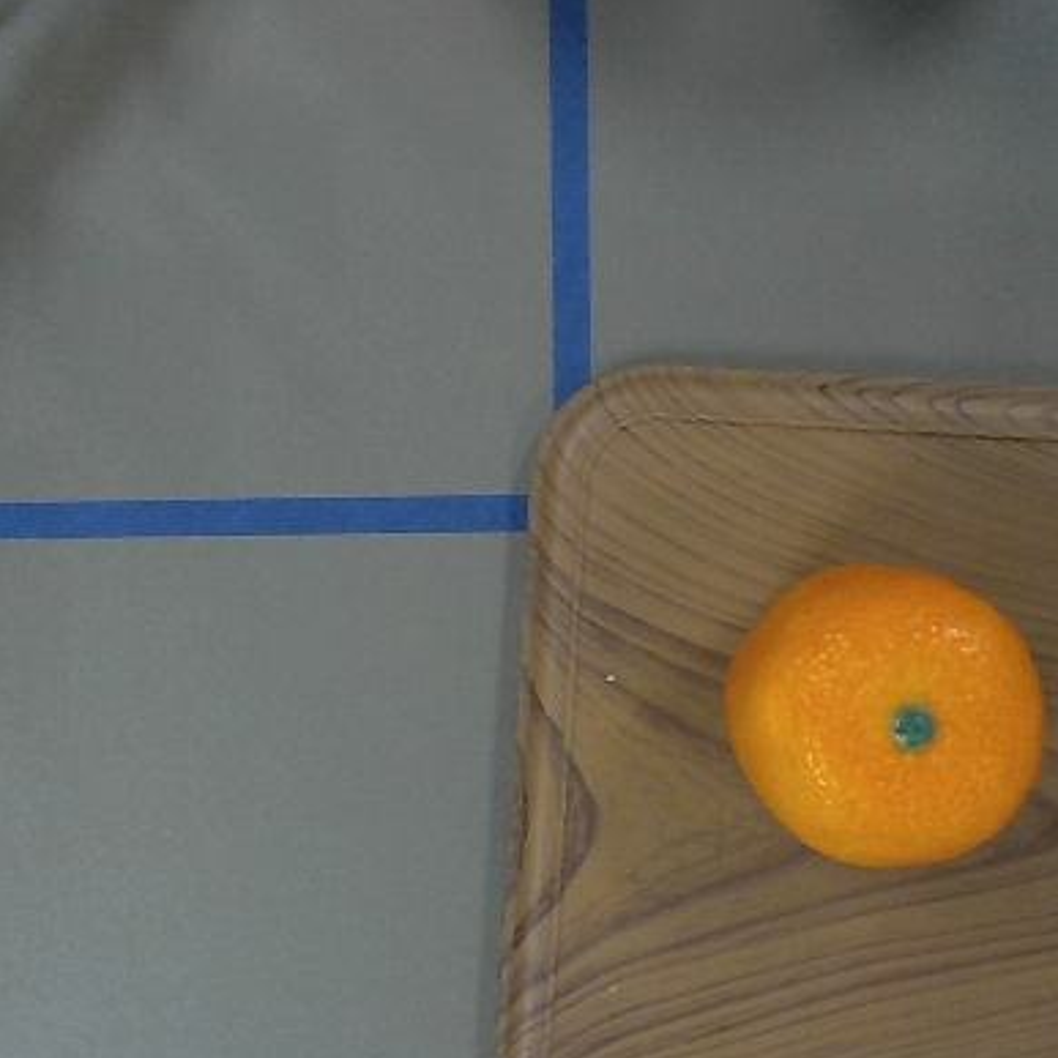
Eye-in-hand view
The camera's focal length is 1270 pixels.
<question>Which half of the picture (right or left) would you mask so that the orange at column 887, row 712 disappears?</question>
<answer>right</answer>
<question>In normalised coordinates running from -1 at the left edge to +1 at the right edge, is the orange at column 887, row 712's horizontal coordinate positive or negative?</question>
<answer>positive</answer>
